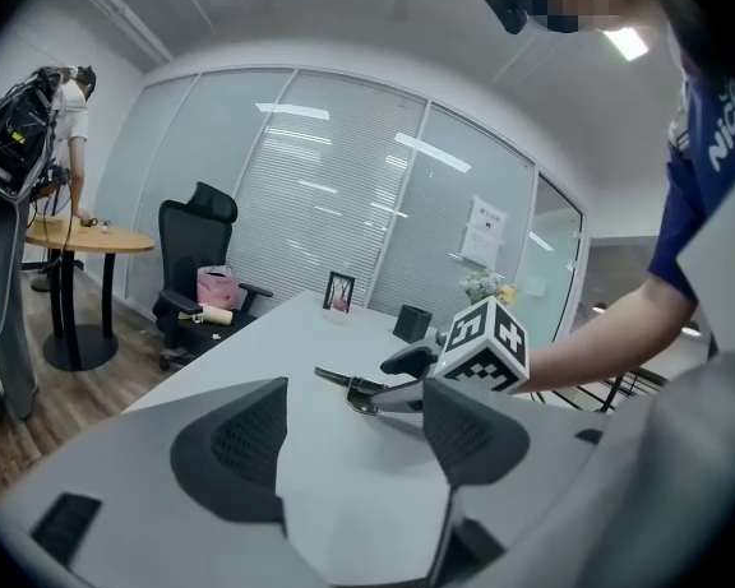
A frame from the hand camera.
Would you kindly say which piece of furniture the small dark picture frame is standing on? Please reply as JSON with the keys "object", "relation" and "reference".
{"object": "picture frame", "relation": "on", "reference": "white desk"}
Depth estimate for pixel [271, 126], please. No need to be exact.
1008 millimetres
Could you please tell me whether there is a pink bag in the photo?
Yes, there is a pink bag in the photo.
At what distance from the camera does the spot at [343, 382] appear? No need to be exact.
311 millimetres
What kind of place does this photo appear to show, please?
It appears to show an office with glass partition walls.
